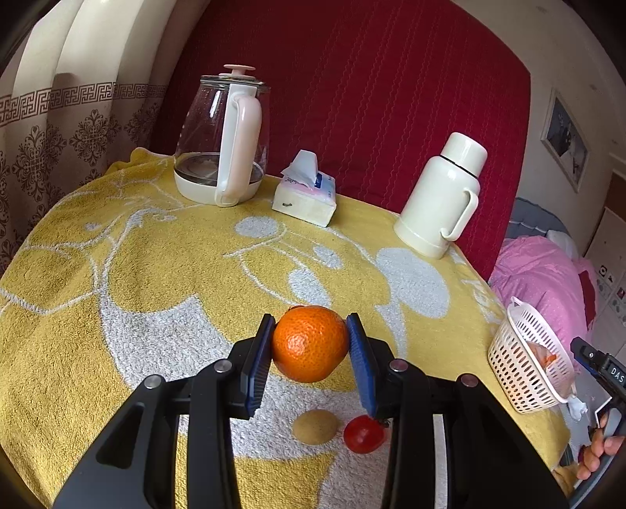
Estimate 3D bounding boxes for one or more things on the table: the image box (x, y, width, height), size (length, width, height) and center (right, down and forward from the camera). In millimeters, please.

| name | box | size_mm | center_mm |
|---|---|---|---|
| small brown potato | [292, 409, 48, 36] | [27, 23, 21] | [0, 112, 125] |

